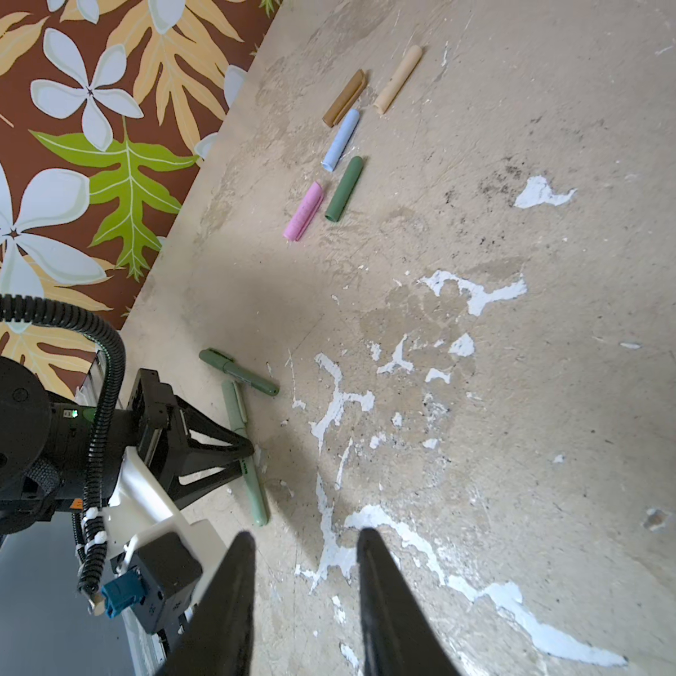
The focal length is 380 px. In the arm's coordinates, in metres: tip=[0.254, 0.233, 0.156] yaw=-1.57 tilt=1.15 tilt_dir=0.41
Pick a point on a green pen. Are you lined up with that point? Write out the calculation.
Green pen: pixel (214, 357)
Spot straight below the gripper: (494, 559)
Error right in the picture ≈ -0.239 m
Error up in the picture ≈ 0.183 m
Picture right, in the arm's axes = (cos(yaw), sin(yaw)) = (cos(-1.57), sin(-1.57)) = (0.001, -1.000)
Picture up, in the arm's axes = (-sin(yaw), cos(yaw)) = (1.000, 0.001)
Move = error right × picture right + error up × picture up = -0.239 × (0.001, -1.000) + 0.183 × (1.000, 0.001) = (0.183, 0.239) m
Target = tip + move = (0.254, 0.233) + (0.183, 0.239) = (0.437, 0.472) m
Length of the move = √(0.183² + 0.239²) = 0.301 m
Lined up (within 0.02 m)? 0.301 ≥ 0.02, so no
